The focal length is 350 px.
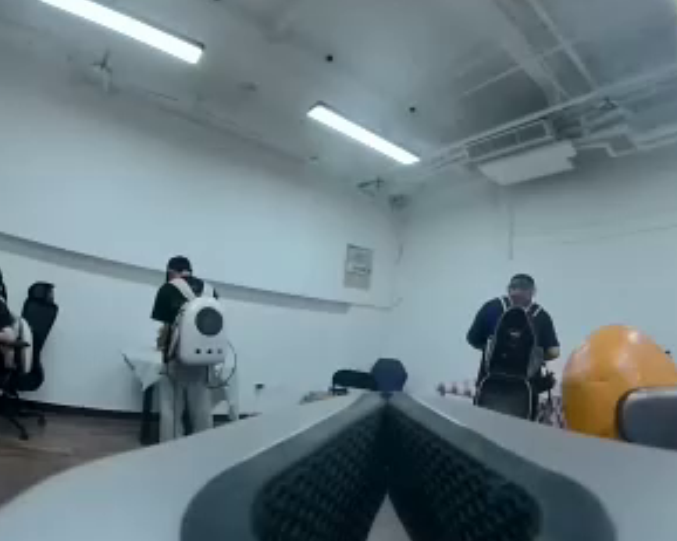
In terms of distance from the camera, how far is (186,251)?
3869 mm

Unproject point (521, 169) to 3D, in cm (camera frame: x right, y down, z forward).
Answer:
(196.5, -105.6, 339.3)

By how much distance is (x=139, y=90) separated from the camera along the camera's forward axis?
3.344m

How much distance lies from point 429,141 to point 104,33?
389.1 cm

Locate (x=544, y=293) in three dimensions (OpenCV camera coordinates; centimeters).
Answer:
(226.5, 31.6, 356.3)

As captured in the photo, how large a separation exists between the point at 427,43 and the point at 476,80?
2.321 feet

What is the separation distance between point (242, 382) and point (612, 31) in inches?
207.32

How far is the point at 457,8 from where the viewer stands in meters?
2.215

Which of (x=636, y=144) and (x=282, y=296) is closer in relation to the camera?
(x=636, y=144)

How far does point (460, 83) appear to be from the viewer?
10.097 feet

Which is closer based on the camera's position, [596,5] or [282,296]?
[596,5]

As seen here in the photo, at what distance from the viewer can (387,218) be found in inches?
214.77

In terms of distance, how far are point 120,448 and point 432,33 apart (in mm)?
4448

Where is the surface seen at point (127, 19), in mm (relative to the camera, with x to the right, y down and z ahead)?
(-1520, -1656, 1925)

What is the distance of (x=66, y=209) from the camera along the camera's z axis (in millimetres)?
3162

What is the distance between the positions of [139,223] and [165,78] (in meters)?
1.639

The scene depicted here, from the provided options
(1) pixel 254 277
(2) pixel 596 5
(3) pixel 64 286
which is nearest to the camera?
(2) pixel 596 5

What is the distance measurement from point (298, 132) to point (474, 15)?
2674 millimetres

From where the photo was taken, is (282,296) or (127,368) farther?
(282,296)

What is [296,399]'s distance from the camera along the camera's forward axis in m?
4.569

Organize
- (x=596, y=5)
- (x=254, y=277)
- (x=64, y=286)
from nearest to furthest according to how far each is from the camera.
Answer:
(x=596, y=5) → (x=64, y=286) → (x=254, y=277)

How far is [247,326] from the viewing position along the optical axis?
4.272 meters

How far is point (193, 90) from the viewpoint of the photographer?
11.968ft
